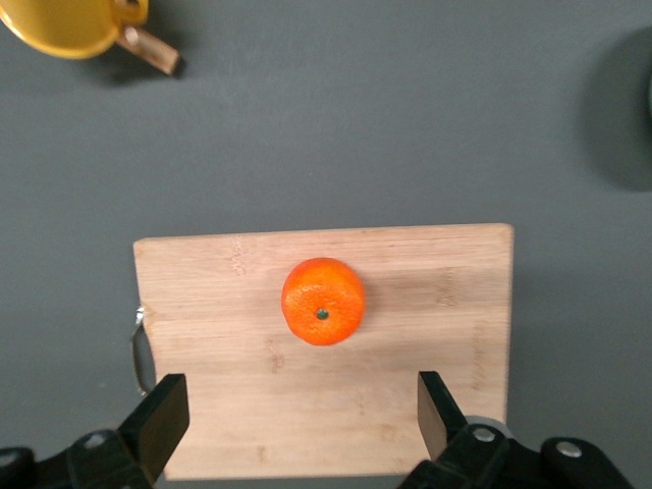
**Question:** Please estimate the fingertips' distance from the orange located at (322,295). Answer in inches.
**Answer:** 5.4 inches.

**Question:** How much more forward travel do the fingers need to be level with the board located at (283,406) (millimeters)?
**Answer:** 199 millimeters.

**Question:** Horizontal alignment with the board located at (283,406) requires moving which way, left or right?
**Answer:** Left.

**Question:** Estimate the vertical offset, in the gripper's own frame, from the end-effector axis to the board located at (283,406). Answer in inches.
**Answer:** Down 4.1 inches.

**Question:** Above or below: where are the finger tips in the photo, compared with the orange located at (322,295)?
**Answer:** Below.

